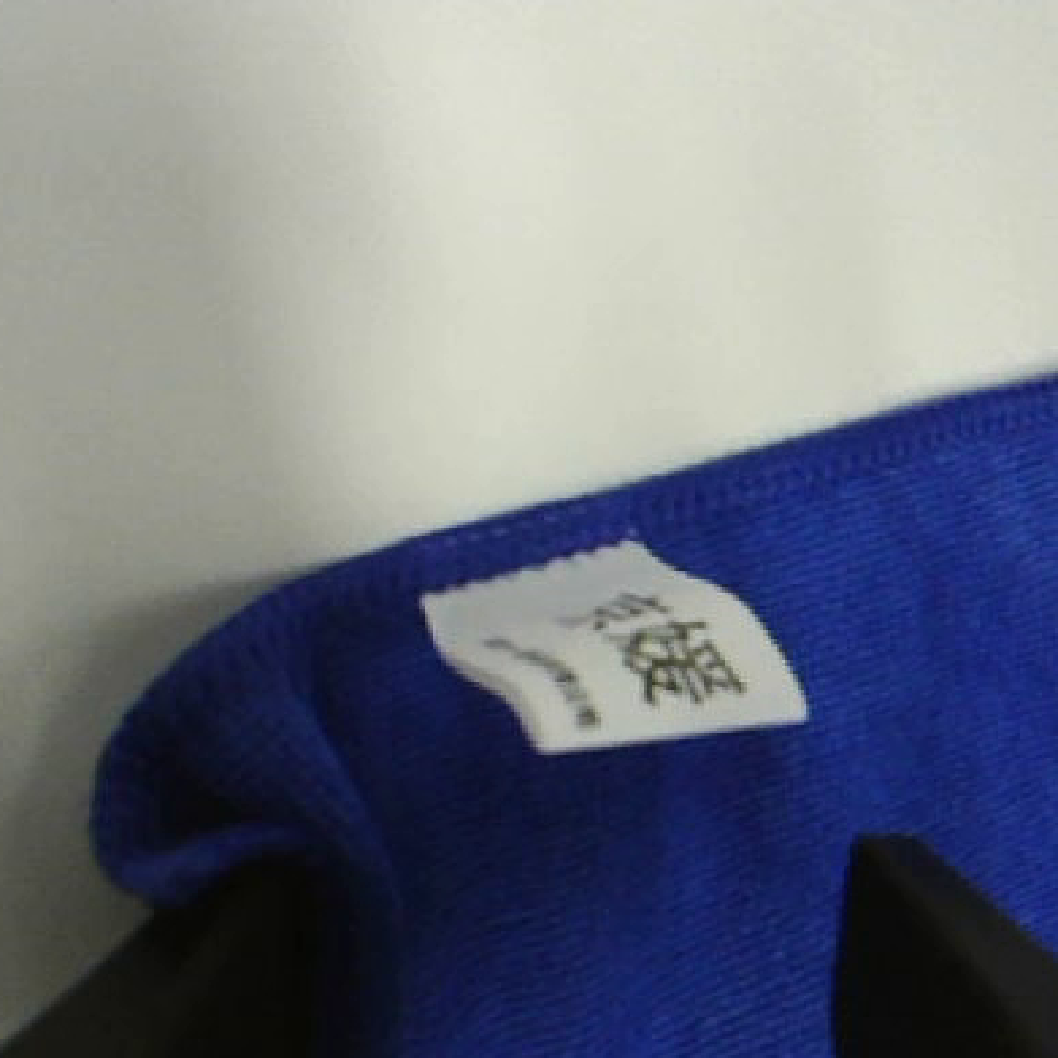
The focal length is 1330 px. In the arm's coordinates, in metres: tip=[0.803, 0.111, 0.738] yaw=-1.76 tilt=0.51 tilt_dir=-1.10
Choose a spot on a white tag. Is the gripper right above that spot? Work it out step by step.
White tag: at (612, 667)
Going straight down, the gripper lands at: (501, 899)
Offset right in the image ≈ 0.000 m
Offset up in the image ≈ 0.026 m
Image right, in the arm's axes = (cos(yaw), sin(yaw)) = (cos(-1.76), sin(-1.76)) = (-0.188, -0.982)
Image up, in the arm's axes = (-sin(yaw), cos(yaw)) = (0.982, -0.188)
Move = offset right × image right + offset up × image up = 0.000 × (-0.188, -0.982) + 0.026 × (0.982, -0.188) = (0.026, -0.005) m
Goal = tip + move = (0.803, 0.111) + (0.026, -0.005) = (0.829, 0.106) m
Length of the move = √(0.026² + (-0.005)²) = 0.026 m
Lined up (within 0.02 m)? 0.026 ≥ 0.02, so no
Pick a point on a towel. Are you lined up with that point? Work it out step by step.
Towel: at (999, 650)
Going straight down, the gripper lands at: (501, 899)
Offset right in the image ≈ 0.065 m
Offset up in the image ≈ 0.024 m
Image right, in the arm's axes = (cos(yaw), sin(yaw)) = (cos(-1.76), sin(-1.76)) = (-0.188, -0.982)
Image up, in the arm's axes = (-sin(yaw), cos(yaw)) = (0.982, -0.188)
Move = offset right × image right + offset up × image up = 0.065 × (-0.188, -0.982) + 0.024 × (0.982, -0.188) = (0.011, -0.068) m
Goal = tip + move = (0.803, 0.111) + (0.011, -0.068) = (0.814, 0.043) m
Length of the move = √(0.011² + (-0.068)²) = 0.069 m
Lined up (within 0.02 m)? 0.069 ≥ 0.02, so no
